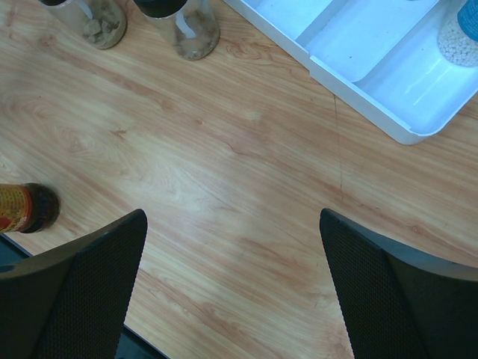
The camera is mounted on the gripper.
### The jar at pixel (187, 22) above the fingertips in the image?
Yes.

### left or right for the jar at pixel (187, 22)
Left, I think.

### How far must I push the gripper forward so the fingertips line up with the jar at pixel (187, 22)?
Around 23.3 centimetres forward.

